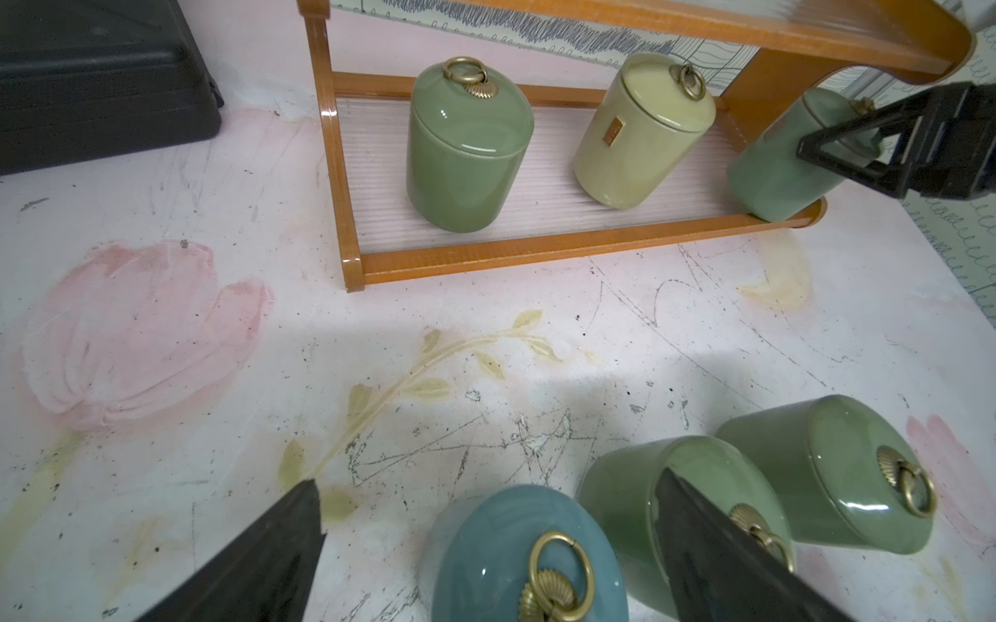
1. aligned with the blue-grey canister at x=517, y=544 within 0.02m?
no
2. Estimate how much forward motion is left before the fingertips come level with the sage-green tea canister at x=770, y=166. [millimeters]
280mm
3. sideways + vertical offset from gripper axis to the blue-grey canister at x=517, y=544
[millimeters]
right 9mm and down 40mm
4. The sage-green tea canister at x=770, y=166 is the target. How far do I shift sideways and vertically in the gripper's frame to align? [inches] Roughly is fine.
right 10in and up 2in
